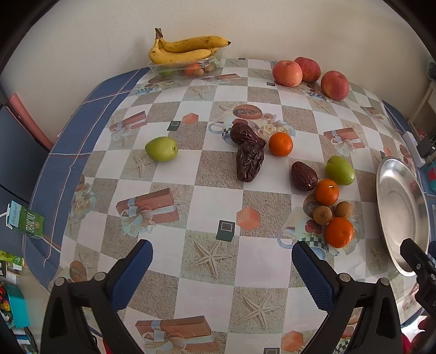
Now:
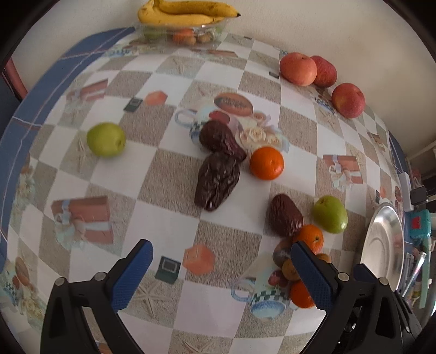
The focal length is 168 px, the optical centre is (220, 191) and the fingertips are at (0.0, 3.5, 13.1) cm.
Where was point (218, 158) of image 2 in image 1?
[247, 144]
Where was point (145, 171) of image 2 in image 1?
[197, 166]
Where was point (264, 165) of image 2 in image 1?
[279, 143]
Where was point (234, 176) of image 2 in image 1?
[260, 154]
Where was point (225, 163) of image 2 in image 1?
[252, 146]
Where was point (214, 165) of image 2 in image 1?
[246, 148]
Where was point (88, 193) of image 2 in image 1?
[152, 189]
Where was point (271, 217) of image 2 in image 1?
[293, 179]
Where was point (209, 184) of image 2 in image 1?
[245, 161]
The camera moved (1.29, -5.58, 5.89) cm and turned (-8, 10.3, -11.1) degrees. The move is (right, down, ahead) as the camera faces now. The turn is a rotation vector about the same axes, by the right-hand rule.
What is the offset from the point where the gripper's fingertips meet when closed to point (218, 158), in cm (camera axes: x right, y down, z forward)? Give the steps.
In image 1: (247, 144)
Lens distortion: too large to triangulate
Depth by eye ≈ 14.1 cm
Right of the camera = (x − centre x) × depth ÷ focal length = (218 − 220) × 14.1 ÷ 168 = -0.2 cm
Down from the camera = (y − centre y) × depth ÷ focal length = (158 − 191) × 14.1 ÷ 168 = -2.8 cm
From the fingertips = (right, down, depth) − fingertips = (-0.2, -2.8, 14.1) − (0.0, 3.5, 13.1) = (-0.2, -6.3, 1.0) cm
Would closing now pinch that exact spot? no
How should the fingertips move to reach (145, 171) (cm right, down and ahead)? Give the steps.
In image 1: (197, 166)
Lens distortion: small
Corrected for the turn = (197, 166) rotated by (8, -10.3, 11.1) degrees = (172, 133)
Parallax in y = 133 − 171 = -38 px
Pixels from centre = 133 − 191 = -58 px
Depth = (focal length × move down − pixels from centre × move ahead) ÷ parallax = (168 × (-5.58) − (-58) × 5.89) ÷ (-38) = (-937.44 − (-341.62)) ÷ (-38) = -595.82 ÷ (-38) = 15.7 cm
Right of the camera ≈ -7.6 cm
Down from the camera ≈ -2.0 cm
From the fingertips = (right, down, depth) − fingertips = (-7.6, -2.0, 15.7) − (0.0, 3.5, 13.1) = (-7.6, -5.5, 2.6) cm
Would closing now pinch that exact spot? no
